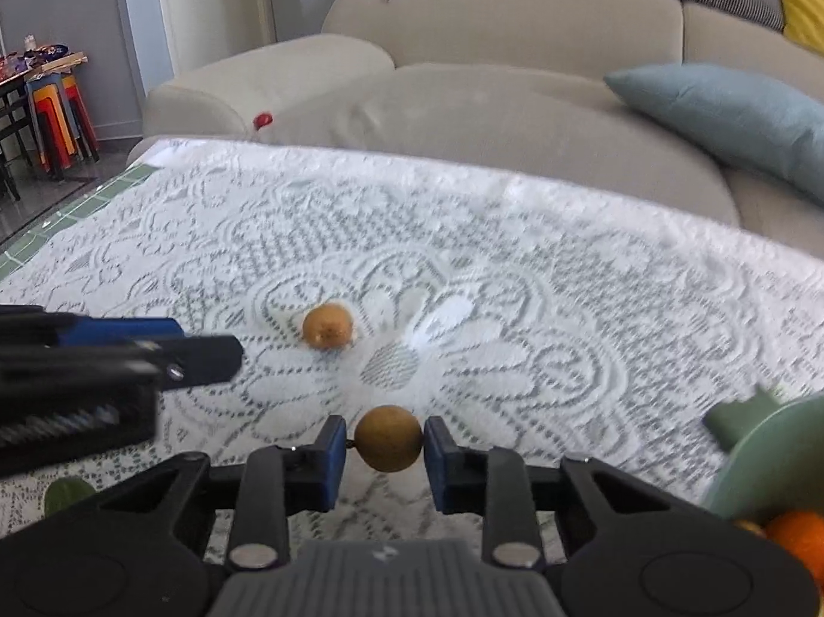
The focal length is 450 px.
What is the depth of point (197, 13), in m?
1.935
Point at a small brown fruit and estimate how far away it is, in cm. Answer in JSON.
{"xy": [327, 326], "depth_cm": 24.0}
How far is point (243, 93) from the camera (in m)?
0.721
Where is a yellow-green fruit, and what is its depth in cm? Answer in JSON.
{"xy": [387, 439], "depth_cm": 13.4}
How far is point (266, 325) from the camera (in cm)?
27.4
